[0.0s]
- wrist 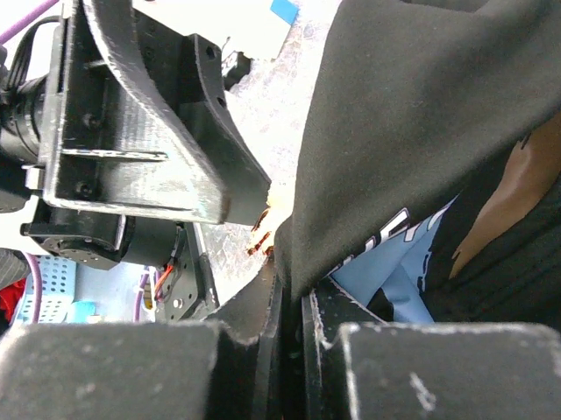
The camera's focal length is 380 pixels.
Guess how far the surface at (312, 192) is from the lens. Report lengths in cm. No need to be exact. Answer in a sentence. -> It's 10 cm away.
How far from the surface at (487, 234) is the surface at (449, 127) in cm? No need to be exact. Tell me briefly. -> 9 cm or so.
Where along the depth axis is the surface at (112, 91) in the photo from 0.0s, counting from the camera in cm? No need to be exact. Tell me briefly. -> Depth: 17 cm.
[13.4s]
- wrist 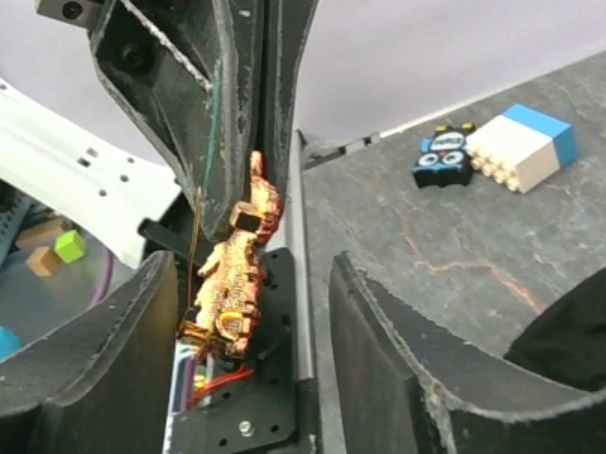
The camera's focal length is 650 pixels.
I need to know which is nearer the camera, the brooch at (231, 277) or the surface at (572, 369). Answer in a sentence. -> I'd say the brooch at (231, 277).
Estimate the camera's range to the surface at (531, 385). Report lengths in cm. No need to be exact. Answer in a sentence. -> Its depth is about 8 cm.
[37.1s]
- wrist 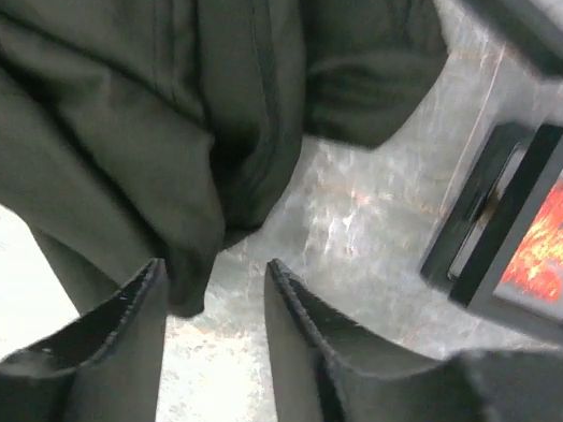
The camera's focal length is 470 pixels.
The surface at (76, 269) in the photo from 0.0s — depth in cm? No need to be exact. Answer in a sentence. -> That's 79 cm.
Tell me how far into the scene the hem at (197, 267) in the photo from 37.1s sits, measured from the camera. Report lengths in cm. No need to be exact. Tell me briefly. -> 17 cm from the camera.
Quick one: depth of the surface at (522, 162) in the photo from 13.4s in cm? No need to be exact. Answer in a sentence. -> The camera is 52 cm from the surface at (522, 162) in the photo from 13.4s.
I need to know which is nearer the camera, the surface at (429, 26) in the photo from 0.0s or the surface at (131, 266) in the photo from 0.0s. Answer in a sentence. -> The surface at (429, 26) in the photo from 0.0s is closer.
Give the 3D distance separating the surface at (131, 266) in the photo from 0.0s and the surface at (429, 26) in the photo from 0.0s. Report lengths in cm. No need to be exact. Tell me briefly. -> Around 55 cm.
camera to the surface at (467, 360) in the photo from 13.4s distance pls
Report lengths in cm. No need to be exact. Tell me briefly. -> 9 cm, roughly.
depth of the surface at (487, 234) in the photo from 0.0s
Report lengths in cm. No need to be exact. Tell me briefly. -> Around 17 cm.
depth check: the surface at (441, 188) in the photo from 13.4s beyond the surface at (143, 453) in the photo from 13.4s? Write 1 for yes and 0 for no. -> 1
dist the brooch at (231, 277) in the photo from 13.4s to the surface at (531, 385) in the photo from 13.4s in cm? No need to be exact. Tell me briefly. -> About 8 cm.
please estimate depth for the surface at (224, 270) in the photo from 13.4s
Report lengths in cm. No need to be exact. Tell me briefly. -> 14 cm from the camera.
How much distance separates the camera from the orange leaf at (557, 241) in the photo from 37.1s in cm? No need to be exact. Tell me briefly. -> 19 cm or so.
